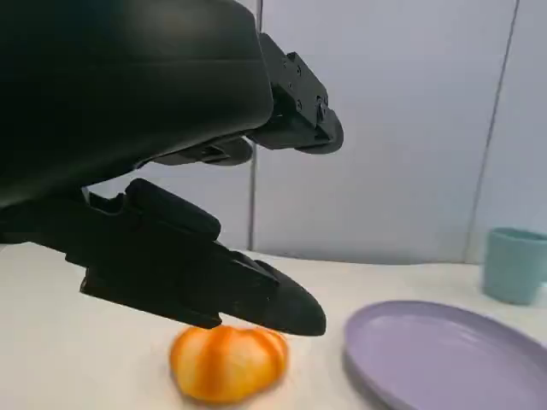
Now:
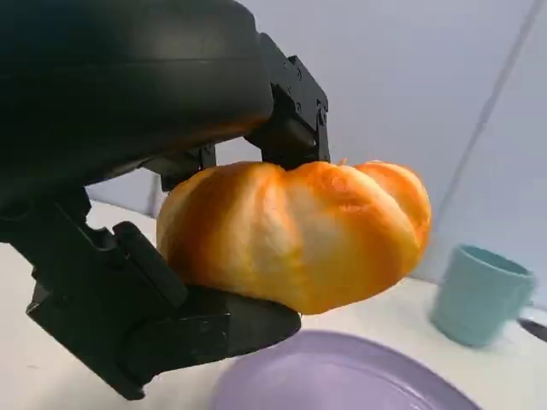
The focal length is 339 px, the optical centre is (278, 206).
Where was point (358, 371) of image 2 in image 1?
[428, 324]
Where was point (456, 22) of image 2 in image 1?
[452, 68]
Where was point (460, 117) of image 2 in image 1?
[471, 131]
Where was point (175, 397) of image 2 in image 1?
[316, 345]
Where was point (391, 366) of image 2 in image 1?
[451, 318]
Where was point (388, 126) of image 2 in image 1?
[417, 149]
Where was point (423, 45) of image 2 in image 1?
[430, 88]
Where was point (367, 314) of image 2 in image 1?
[429, 292]
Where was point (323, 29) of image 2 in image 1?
[356, 93]
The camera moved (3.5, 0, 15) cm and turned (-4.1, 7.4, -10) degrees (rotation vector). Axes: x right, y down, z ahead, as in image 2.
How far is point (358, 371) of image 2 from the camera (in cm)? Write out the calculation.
Match in image 1: (428, 324)
Lens distortion: small
Without the rotation = (428, 324) rotated by (4.1, -7.4, 10) degrees = (357, 312)
Disparity in y = 312 - 371 = -59 px
Pixels from centre = 312 - 206 = 106 px
Depth = (focal length * move down - pixels from centre * move ahead) / disparity = (339 * 0 - 106 * 15) / (-59) = (0 - 1590) / (-59) = -1590 / (-59) = 26.9 cm
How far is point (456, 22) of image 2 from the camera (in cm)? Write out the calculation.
Match in image 1: (452, 68)
Lens distortion: small
Without the rotation = (452, 68) rotated by (4.1, -7.4, 10) degrees = (426, 76)
Disparity in y = 76 - 22 = 54 px
Pixels from centre = 76 - 206 = -130 px
Depth = (focal length * move down - pixels from centre * move ahead) / disparity = (339 * 0 - (-130) * 15) / 54 = (0 - (-1950)) / 54 = 1950 / 54 = 36.1 cm
